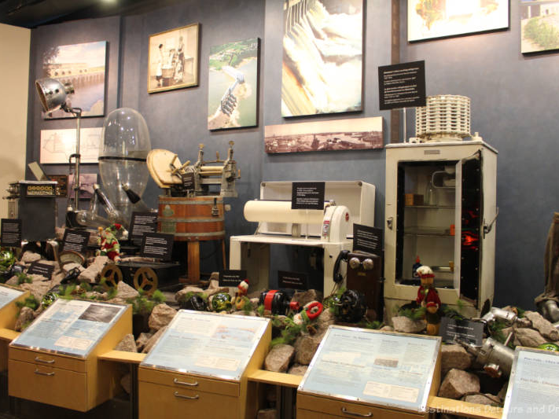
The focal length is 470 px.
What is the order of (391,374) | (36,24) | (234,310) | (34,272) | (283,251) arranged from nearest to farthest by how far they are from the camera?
(391,374) → (234,310) → (34,272) → (283,251) → (36,24)

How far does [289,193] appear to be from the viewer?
4800mm

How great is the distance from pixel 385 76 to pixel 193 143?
3166 mm

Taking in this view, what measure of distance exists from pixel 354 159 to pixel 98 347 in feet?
9.96

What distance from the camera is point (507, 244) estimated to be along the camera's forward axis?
13.7 feet

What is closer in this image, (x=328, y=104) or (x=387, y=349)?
(x=387, y=349)

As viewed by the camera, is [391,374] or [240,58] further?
[240,58]

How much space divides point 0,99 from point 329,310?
21.7ft

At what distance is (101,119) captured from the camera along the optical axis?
6882 mm

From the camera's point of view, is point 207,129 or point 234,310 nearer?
point 234,310

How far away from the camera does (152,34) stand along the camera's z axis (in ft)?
21.2

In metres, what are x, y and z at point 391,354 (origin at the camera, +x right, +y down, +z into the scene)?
(0.51, 0.66, 2.13)

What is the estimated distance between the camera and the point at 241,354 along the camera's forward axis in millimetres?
2294

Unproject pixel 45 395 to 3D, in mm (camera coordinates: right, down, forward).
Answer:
(-1316, 1051, 2646)

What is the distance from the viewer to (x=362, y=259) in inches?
120

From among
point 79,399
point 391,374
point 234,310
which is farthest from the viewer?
point 234,310

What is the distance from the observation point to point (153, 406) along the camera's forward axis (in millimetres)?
2321

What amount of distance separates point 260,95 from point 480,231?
333 cm

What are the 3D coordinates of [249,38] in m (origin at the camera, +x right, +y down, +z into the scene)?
(-0.36, -2.08, 5.65)

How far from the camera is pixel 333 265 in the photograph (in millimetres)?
3591

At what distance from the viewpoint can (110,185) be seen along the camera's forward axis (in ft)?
19.0

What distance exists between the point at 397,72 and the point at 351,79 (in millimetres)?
1233

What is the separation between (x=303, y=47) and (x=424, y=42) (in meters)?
1.23
